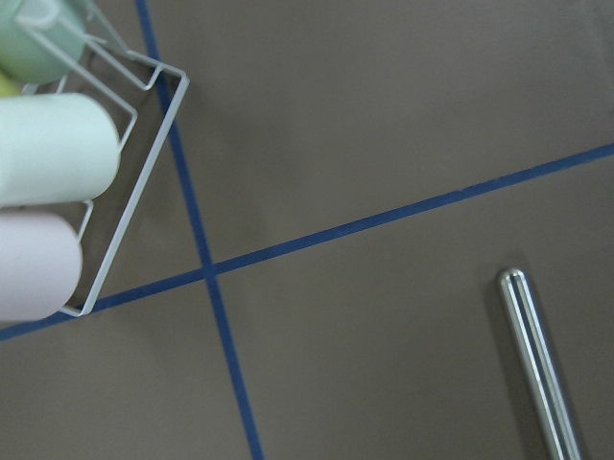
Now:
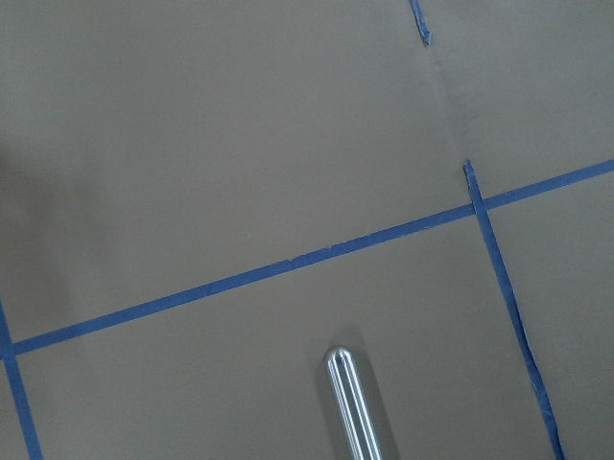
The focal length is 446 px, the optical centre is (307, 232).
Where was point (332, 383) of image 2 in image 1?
[504, 300]
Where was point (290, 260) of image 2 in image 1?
[460, 190]
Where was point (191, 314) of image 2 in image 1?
[371, 239]
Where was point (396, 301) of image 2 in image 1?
[560, 229]
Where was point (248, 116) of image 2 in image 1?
[419, 59]
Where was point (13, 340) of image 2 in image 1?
[214, 262]
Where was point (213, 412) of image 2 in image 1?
[393, 328]
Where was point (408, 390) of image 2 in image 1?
[573, 311]
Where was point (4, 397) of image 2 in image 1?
[206, 311]
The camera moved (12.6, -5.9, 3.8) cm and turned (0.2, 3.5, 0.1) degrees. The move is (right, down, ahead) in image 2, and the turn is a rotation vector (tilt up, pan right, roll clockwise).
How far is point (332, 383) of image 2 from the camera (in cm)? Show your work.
In image 1: (504, 300)
Lens distortion: small
Without the rotation = (504, 300) rotated by (-0.2, -3.5, -0.1) degrees = (472, 300)
Shift in x = 472 - 332 = 140 px
Pixels from centre = 472 - 307 = 165 px
Depth = (focal length * move right - pixels from centre * move ahead) / shift = (446 * 12.6 - 165 * 3.8) / 140 = (5619.6 - 627) / 140 = 4992.6 / 140 = 35.7 cm
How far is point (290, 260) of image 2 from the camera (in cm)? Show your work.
In image 1: (460, 190)
Lens distortion: small
Without the rotation = (460, 190) rotated by (-0.2, -3.5, -0.1) degrees = (430, 192)
Shift in x = 430 - 290 = 140 px
Pixels from centre = 430 - 307 = 123 px
Depth = (focal length * move right - pixels from centre * move ahead) / shift = (446 * 12.6 - 123 * 3.8) / 140 = (5619.6 - 467.4) / 140 = 5152.2 / 140 = 36.8 cm
